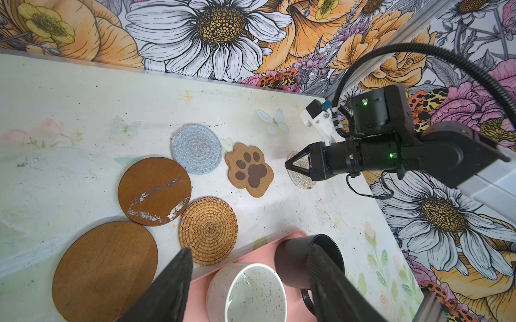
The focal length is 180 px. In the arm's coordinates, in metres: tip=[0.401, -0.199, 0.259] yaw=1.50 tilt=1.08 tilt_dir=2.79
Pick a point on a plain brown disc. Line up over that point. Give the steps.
Plain brown disc: at (154, 187)
Spot straight below the gripper: (174, 269)
Gap right in the image ~ -0.055 m
Gap up in the image ~ 0.111 m
Image right, in the arm's axes = (cos(yaw), sin(yaw)) = (cos(1.50), sin(1.50)) = (0.071, 0.997)
Image up, in the arm's axes = (-sin(yaw), cos(yaw)) = (-0.997, 0.071)
Move = gap right * image right + gap up * image up = -0.055 * (0.071, 0.997) + 0.111 * (-0.997, 0.071) = (-0.115, -0.047) m
Goal = tip + move = (0.401, -0.199) + (-0.115, -0.047) = (0.286, -0.246) m
Length of the move = sqrt((-0.115)**2 + (-0.047)**2) = 0.124 m
Lined up to begin with (within 0.02 m)? 0.124 >= 0.02, so no
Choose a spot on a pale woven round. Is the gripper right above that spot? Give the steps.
Pale woven round: at (208, 227)
Spot straight below the gripper: (174, 269)
Gap right in the image ~ 0.045 m
Gap up in the image ~ 0.061 m
Image right, in the arm's axes = (cos(yaw), sin(yaw)) = (cos(1.50), sin(1.50)) = (0.071, 0.997)
Image up, in the arm's axes = (-sin(yaw), cos(yaw)) = (-0.997, 0.071)
Move = gap right * image right + gap up * image up = 0.045 * (0.071, 0.997) + 0.061 * (-0.997, 0.071) = (-0.058, 0.049) m
Goal = tip + move = (0.401, -0.199) + (-0.058, 0.049) = (0.343, -0.150) m
Length of the move = sqrt((-0.058)**2 + 0.049**2) = 0.076 m
Lined up (within 0.02 m)? 0.076 >= 0.02, so no
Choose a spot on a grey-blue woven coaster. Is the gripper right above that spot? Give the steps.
Grey-blue woven coaster: at (196, 148)
Spot straight below the gripper: (174, 269)
Gap right in the image ~ 0.001 m
Gap up in the image ~ 0.202 m
Image right, in the arm's axes = (cos(yaw), sin(yaw)) = (cos(1.50), sin(1.50)) = (0.071, 0.997)
Image up, in the arm's axes = (-sin(yaw), cos(yaw)) = (-0.997, 0.071)
Move = gap right * image right + gap up * image up = 0.001 * (0.071, 0.997) + 0.202 * (-0.997, 0.071) = (-0.201, 0.015) m
Goal = tip + move = (0.401, -0.199) + (-0.201, 0.015) = (0.200, -0.184) m
Length of the move = sqrt((-0.201)**2 + 0.015**2) = 0.202 m
Lined up (within 0.02 m)? 0.202 >= 0.02, so no
